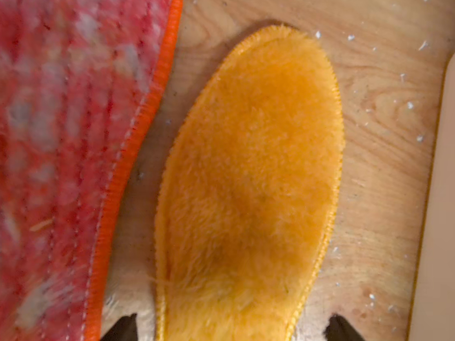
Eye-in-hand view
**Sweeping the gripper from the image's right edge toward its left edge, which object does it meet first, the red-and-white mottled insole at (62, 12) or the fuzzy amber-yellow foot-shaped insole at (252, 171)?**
The fuzzy amber-yellow foot-shaped insole.

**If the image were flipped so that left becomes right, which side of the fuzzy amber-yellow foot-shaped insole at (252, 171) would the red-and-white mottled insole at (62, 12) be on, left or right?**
Right.

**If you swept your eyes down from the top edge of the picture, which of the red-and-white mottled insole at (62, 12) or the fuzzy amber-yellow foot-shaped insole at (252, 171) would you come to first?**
The red-and-white mottled insole.

